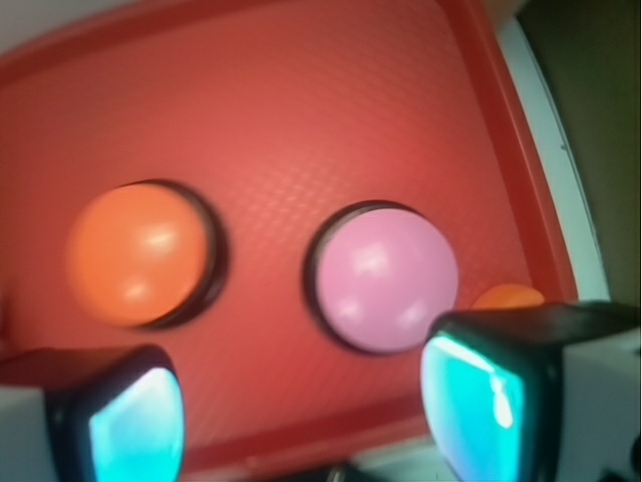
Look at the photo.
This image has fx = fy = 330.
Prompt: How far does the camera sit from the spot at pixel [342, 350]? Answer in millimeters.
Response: around 194 mm

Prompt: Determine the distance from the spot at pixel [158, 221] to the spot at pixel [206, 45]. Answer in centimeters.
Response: around 13.0 cm

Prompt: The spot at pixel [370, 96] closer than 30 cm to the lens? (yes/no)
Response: yes

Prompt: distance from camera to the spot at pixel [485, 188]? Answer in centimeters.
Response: around 20.4 cm

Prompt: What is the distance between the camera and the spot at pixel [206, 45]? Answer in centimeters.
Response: around 21.2 cm

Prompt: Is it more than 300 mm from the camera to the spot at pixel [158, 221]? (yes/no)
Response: no

